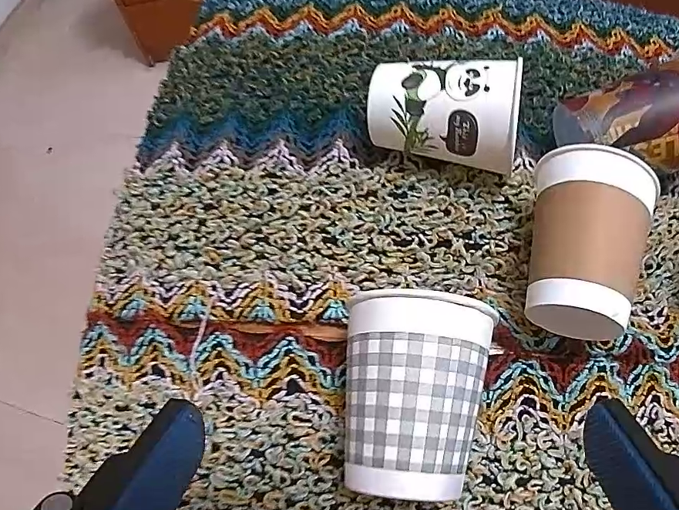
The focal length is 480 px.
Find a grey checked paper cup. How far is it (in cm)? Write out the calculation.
Position in the image: (412, 395)
Edges: (403, 499), (426, 290)
Span in the image = √((426 - 403)² + (499 - 290)²) = 210 px
Physical span ≈ 8.6 cm
Depth = focal length × physical span / span in the image = 480 × 8.6 / 210 = 19.7 cm
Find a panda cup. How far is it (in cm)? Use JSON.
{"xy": [450, 113], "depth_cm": 24.7}
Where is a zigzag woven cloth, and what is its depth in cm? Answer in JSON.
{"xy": [310, 234], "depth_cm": 27.7}
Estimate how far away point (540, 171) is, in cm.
24.2
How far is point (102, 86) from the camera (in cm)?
124.9
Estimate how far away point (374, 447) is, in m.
0.18
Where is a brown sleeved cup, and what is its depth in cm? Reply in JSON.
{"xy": [592, 236], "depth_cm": 20.9}
